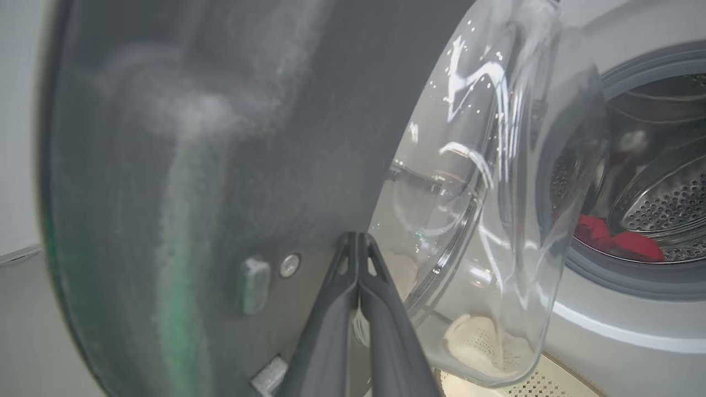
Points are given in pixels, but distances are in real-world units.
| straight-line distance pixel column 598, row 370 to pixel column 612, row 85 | 458 mm |
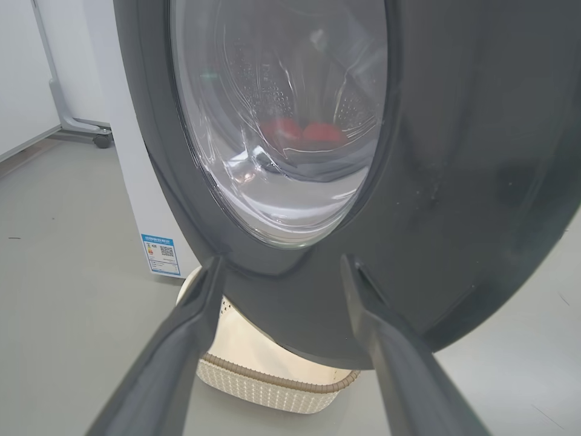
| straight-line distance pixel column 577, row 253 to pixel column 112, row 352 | 1341 mm |
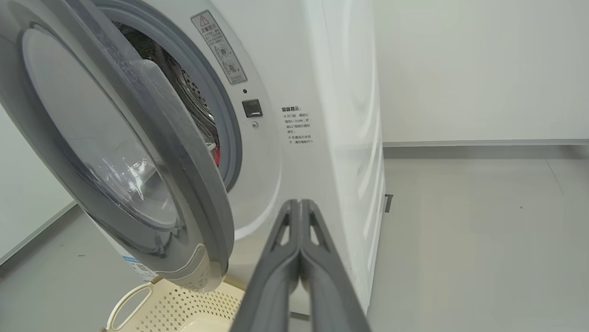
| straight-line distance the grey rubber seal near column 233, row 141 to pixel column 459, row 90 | 685 mm |
